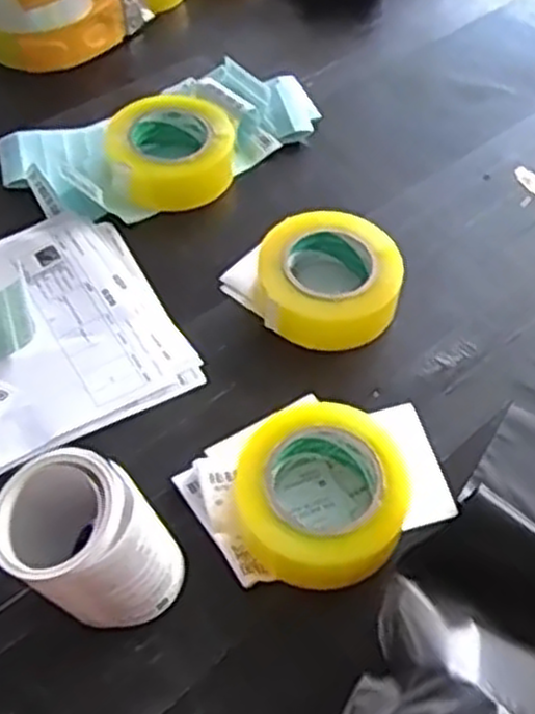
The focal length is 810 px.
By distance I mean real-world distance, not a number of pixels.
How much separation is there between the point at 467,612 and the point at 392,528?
0.235 feet

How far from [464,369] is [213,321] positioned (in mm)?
223

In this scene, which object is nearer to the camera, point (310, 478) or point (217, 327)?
point (310, 478)

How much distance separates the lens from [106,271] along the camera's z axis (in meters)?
0.745

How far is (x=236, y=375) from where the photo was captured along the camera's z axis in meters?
0.696

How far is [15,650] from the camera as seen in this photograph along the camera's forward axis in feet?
1.871

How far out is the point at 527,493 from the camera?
2.063ft

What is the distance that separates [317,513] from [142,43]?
659mm

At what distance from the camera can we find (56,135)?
861 millimetres

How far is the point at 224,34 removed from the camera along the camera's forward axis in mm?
1012

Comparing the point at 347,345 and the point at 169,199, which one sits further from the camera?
the point at 169,199

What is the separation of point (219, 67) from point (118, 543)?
0.580 metres

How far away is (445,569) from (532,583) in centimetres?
5.8

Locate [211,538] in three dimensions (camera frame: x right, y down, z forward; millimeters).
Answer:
(-39, 130, 609)

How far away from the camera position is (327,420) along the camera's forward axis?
0.615 m

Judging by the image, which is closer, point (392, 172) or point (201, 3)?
point (392, 172)

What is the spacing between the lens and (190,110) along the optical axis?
0.834 metres

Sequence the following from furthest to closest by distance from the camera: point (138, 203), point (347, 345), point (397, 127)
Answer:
point (397, 127) → point (138, 203) → point (347, 345)

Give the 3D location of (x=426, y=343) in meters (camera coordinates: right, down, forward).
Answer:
(0.140, -0.012, 0.706)

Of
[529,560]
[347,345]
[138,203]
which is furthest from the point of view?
[138,203]

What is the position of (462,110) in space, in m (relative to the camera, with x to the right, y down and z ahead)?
(0.225, -0.284, 0.904)

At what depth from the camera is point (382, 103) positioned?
3.006 feet

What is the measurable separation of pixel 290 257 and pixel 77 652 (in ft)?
1.166
